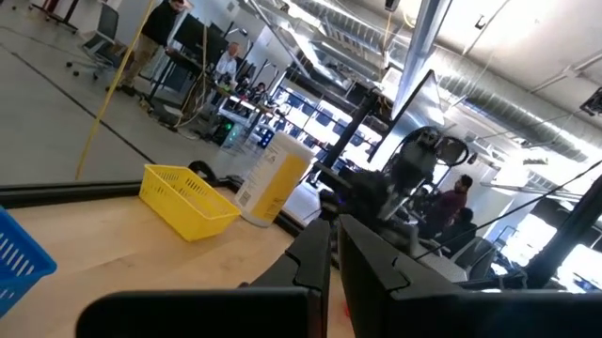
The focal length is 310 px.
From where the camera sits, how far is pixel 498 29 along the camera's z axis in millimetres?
2849

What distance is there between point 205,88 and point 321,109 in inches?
64.52

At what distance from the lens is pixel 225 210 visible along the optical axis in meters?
0.569

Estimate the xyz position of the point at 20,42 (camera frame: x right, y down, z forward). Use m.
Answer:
(-3.266, -1.495, 3.484)

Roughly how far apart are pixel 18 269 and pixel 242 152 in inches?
167.72

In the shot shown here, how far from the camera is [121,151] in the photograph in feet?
8.693

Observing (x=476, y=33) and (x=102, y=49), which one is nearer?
(x=476, y=33)

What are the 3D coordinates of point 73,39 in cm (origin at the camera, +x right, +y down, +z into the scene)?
(-314.9, -181.7, 413.0)

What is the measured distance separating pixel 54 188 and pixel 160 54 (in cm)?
422.2

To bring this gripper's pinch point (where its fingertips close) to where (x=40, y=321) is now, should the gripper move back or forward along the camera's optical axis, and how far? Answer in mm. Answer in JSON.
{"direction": "forward", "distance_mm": 141}

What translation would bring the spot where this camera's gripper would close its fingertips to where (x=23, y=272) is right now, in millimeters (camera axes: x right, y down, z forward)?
(-228, 59, 125)

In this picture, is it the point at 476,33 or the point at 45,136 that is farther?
the point at 476,33

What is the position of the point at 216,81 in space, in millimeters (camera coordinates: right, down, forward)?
(-1147, -1206, 4025)

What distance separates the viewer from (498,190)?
4123 millimetres

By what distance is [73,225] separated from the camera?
0.366 meters

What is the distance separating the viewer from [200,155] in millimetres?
3696

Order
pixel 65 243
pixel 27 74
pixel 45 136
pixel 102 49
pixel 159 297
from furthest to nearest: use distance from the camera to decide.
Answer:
pixel 102 49
pixel 27 74
pixel 45 136
pixel 65 243
pixel 159 297

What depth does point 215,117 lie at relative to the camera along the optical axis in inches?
168.50

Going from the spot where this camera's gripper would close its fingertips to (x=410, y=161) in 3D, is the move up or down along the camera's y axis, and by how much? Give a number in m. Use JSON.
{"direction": "up", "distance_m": 0.035}

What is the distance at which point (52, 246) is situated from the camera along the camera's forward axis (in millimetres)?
322

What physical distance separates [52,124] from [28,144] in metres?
0.494

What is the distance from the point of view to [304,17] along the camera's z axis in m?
4.478

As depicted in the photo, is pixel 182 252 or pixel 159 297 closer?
pixel 159 297

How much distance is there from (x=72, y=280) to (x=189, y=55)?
4.021m

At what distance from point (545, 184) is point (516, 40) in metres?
2.100

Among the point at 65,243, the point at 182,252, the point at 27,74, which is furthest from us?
the point at 27,74

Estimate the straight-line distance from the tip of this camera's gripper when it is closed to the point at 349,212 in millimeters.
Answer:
397
